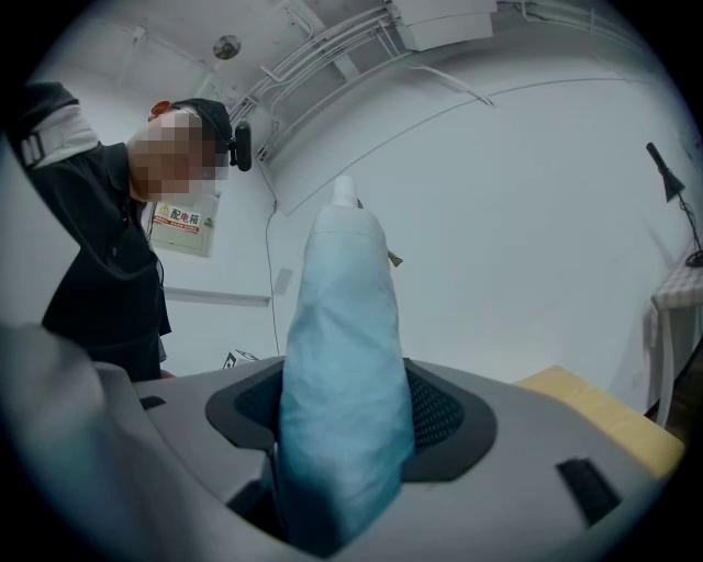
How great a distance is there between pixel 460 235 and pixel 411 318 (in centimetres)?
41.0

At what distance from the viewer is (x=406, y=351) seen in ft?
2.169

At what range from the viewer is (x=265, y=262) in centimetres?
102.1

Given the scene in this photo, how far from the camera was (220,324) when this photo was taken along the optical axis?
708 mm

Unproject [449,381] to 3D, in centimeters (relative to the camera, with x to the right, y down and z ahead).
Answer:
(4.8, 5.1, 6.8)

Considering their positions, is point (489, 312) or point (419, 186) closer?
point (489, 312)

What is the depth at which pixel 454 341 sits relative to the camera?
57.2cm

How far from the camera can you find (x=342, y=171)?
98.9 cm

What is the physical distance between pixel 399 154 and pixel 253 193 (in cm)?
111.4

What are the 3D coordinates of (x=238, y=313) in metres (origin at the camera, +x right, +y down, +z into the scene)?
(-0.635, 0.192, 0.814)

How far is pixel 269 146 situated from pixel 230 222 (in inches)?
39.66

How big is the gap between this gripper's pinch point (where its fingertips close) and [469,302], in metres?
0.652

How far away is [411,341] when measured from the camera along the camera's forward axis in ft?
2.161

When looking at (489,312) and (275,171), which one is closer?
(489,312)

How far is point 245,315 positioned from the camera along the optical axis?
0.841 meters

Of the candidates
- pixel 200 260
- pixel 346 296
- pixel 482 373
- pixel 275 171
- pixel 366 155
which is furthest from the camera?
pixel 275 171

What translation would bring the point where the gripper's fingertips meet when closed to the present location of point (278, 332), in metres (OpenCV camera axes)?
(-0.459, 0.281, 0.862)

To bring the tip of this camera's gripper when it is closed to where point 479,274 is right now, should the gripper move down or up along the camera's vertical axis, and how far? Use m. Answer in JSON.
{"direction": "up", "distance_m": 0.069}

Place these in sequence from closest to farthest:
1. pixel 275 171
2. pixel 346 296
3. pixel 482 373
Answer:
pixel 346 296
pixel 482 373
pixel 275 171

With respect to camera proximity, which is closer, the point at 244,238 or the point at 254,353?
the point at 254,353

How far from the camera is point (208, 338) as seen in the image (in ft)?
2.079

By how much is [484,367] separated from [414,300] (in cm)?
39.4

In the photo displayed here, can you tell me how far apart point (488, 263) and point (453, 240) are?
0.558ft

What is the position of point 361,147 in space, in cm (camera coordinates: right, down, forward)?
(6.2, -87.7, 93.5)

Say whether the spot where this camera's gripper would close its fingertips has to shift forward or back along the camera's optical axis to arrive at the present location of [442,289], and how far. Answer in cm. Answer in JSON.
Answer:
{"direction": "forward", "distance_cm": 51.9}

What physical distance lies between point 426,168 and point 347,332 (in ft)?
3.100

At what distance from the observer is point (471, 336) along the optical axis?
0.541 metres
